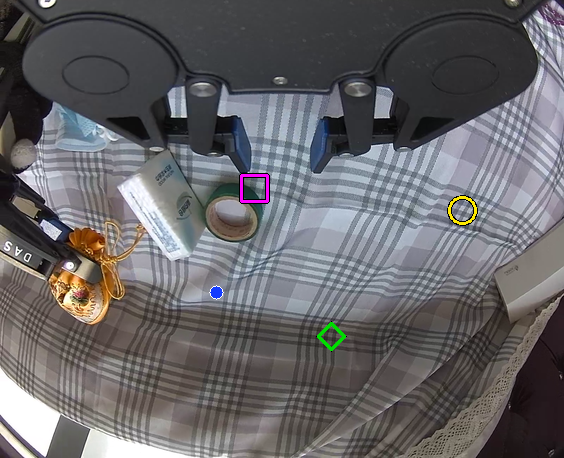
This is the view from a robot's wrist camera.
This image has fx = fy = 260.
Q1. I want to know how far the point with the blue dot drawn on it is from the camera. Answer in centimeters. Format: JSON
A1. {"result_cm": 26.9}

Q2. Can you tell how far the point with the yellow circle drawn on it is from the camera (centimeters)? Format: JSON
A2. {"result_cm": 20.1}

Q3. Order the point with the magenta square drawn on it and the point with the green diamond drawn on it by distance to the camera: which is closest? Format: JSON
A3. {"result": "point with the magenta square drawn on it"}

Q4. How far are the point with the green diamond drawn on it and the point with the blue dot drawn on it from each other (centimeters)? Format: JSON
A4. {"result_cm": 15.1}

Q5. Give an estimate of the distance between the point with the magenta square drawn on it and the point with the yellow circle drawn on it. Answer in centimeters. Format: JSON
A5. {"result_cm": 19.0}

